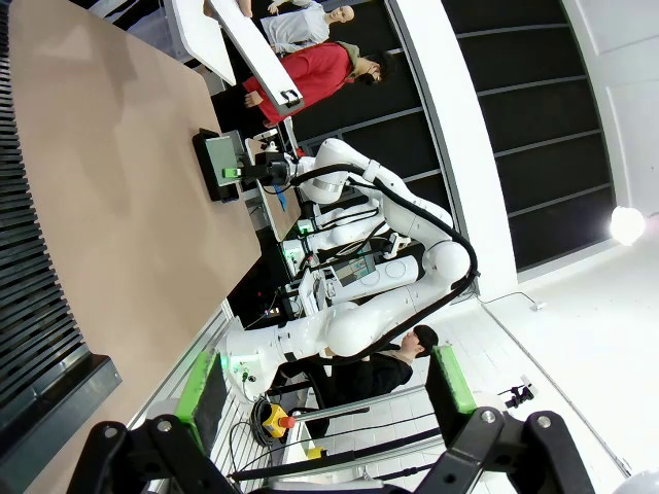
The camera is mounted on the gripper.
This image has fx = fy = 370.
> What's the distance from my viewpoint to the PCB located at (223, 160)?
A. 0.60 metres
B. 0.94 metres
B
> What's the camera depth reading for the spot at pixel (564, 46)?
A. 2.00 metres
B. 2.87 metres
C. 4.10 metres
C
> What is the depth value of the spot at pixel (541, 322)?
A. 3.87 metres
B. 5.49 metres
A
> Any idea how far the PCB located at (223, 160) is from the spot at pixel (541, 322)?
A. 9.67 metres
B. 6.36 metres
C. 14.71 metres
D. 4.18 metres
D
> Give an estimate of the distance between the spot at pixel (564, 46) and the spot at pixel (501, 333).
A. 9.01 metres
B. 4.23 metres
C. 40.92 metres
D. 19.21 metres
B
> How far into the scene is the spot at pixel (69, 79), counting from the camera?
A. 0.38 metres
B. 0.73 metres
A
> Which sits further from the lens, the spot at pixel (464, 211) or the spot at pixel (274, 421)?
A. the spot at pixel (274, 421)
B. the spot at pixel (464, 211)
B
